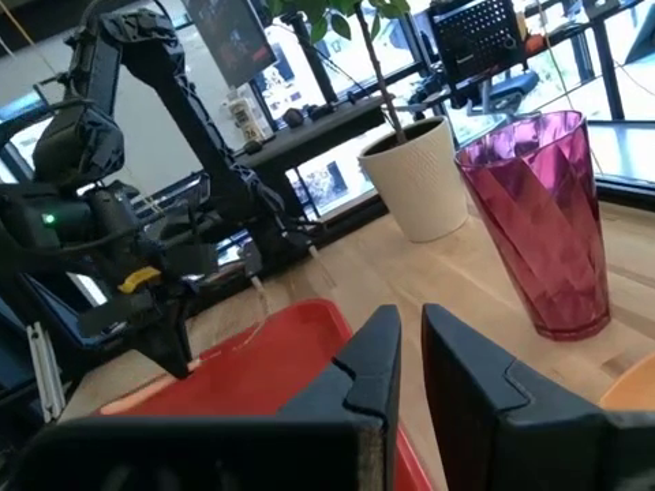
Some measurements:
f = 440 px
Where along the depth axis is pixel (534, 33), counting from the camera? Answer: About 2.23 metres
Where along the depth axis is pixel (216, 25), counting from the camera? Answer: About 1.32 metres
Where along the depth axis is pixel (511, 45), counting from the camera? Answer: About 2.12 metres
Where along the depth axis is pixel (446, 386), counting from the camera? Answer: About 0.08 metres
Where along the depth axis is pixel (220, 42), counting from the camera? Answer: About 1.36 metres
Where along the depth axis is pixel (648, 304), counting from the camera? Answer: About 0.32 metres
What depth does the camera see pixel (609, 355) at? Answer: About 0.30 metres
